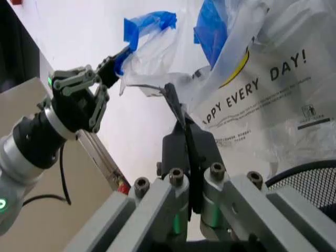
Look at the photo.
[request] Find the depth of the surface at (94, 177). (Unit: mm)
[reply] Depth: 2198 mm.
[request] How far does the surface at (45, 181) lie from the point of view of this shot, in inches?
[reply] Approximately 72.9 in.
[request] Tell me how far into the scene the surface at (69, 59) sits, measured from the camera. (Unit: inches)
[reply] Roughly 31.7 in from the viewpoint.
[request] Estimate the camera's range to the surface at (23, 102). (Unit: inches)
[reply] The depth is 81.5 in.
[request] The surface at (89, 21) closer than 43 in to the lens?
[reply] yes
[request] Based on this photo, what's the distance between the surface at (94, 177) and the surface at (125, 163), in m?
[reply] Looks like 1.550 m.
